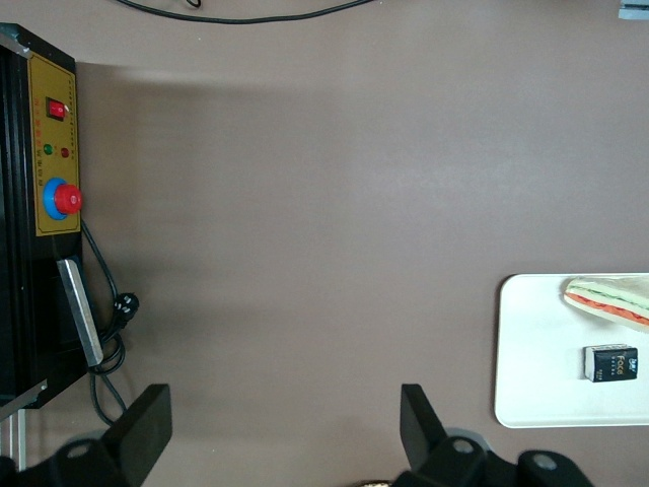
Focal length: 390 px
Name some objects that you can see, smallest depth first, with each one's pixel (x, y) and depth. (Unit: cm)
- black control box: [41, 350], 47.3 cm
- sandwich: [625, 300], 53.1 cm
- small black box: [608, 362], 59.5 cm
- white tray: [541, 381], 63.2 cm

